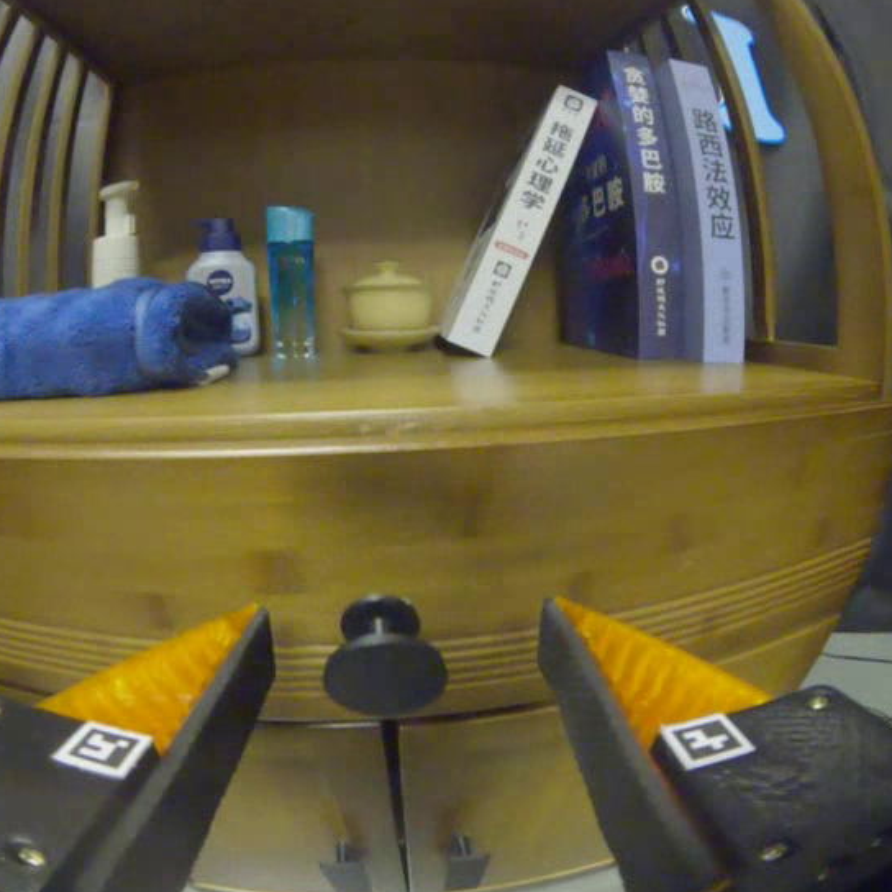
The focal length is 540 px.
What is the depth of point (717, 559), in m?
0.19
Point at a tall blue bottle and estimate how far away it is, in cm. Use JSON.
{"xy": [291, 281], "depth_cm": 42.7}
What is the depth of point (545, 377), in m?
0.25
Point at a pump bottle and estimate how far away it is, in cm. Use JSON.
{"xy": [115, 235], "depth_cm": 39.8}
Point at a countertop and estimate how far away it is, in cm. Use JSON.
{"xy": [399, 409], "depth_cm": 18.1}
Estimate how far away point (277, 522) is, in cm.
16.6
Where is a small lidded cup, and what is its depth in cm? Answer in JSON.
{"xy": [389, 304], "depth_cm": 41.2}
